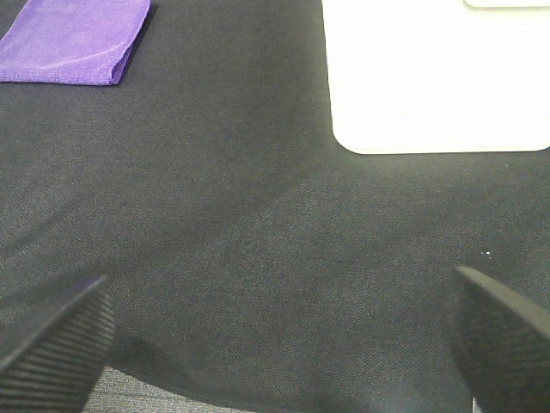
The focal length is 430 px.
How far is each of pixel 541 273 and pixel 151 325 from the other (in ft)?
1.020

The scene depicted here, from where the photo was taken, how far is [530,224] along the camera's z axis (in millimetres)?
372

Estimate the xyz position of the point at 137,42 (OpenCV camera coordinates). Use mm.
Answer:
(-168, -182, 530)

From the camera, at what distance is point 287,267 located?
1.171ft

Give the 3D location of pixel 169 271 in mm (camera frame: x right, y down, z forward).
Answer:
(-87, 66, 357)

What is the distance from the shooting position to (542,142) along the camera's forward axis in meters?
0.406

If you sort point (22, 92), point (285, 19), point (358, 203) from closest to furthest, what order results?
point (358, 203) → point (22, 92) → point (285, 19)

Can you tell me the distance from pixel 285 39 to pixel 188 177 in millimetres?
228

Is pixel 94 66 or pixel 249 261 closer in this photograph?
pixel 249 261

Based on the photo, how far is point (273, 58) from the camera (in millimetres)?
507

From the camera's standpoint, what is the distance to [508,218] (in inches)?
14.83

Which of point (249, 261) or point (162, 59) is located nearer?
point (249, 261)

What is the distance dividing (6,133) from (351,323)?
39.1 cm

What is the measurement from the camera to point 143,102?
0.471 meters

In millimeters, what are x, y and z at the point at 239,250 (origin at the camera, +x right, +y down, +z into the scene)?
(-31, 50, 367)

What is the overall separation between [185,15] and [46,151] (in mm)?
250

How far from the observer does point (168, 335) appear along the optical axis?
328 mm

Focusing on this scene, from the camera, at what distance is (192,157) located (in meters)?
0.425

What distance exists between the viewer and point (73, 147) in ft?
1.433

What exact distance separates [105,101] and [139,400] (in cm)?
31.0

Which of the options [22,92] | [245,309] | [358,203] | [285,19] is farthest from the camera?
[285,19]

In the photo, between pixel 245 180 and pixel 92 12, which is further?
pixel 92 12

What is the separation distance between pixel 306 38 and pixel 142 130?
0.750 feet
